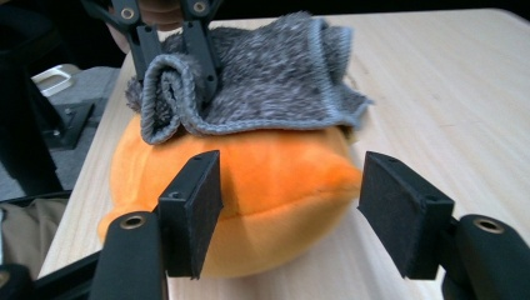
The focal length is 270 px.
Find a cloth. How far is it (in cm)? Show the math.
Pixel: (284, 90)
Endpoints: (128, 86), (345, 68)
Size in the image = √((345 - 128)² + (86 - 68)²) = 218 px
Real size ≈ 10.4 cm
Depth = focal length · real size / size in the image = 270 · 10.4 / 218 = 12.9 cm
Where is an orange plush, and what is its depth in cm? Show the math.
Pixel: (291, 175)
Endpoints: (225, 276), (233, 134)
Size in the image = √((233 - 225)² + (276 - 134)²) = 142 px
Real size ≈ 5.8 cm
Depth = focal length · real size / size in the image = 270 · 5.8 / 142 = 11.0 cm
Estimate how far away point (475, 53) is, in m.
0.358
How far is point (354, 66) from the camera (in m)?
0.330
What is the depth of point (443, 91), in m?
0.297
